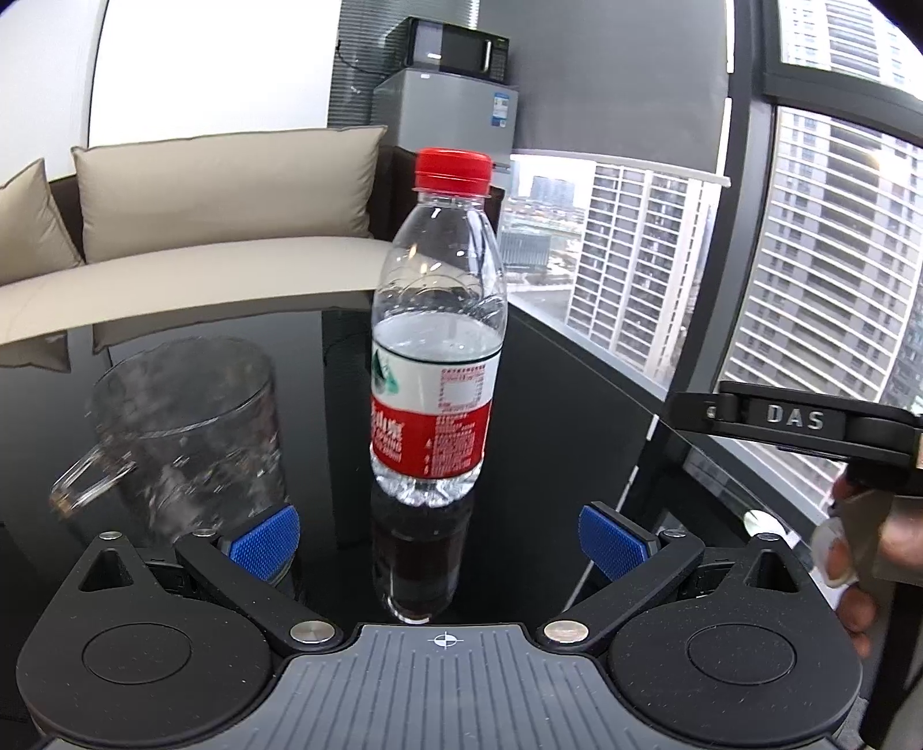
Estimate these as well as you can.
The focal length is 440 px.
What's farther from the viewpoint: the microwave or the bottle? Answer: My answer is the microwave.
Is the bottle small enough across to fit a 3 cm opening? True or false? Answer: false
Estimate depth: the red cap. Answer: Around 18.1 cm.
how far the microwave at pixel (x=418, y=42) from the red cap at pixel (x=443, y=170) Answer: roughly 183.7 cm
